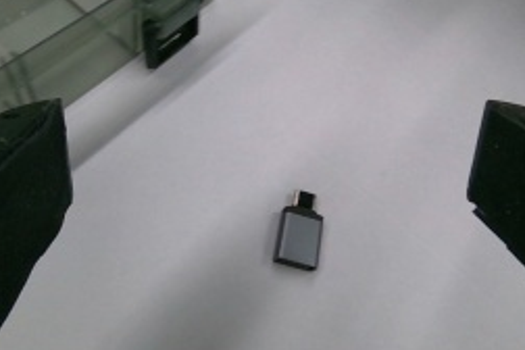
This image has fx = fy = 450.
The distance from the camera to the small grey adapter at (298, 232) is 15 cm.
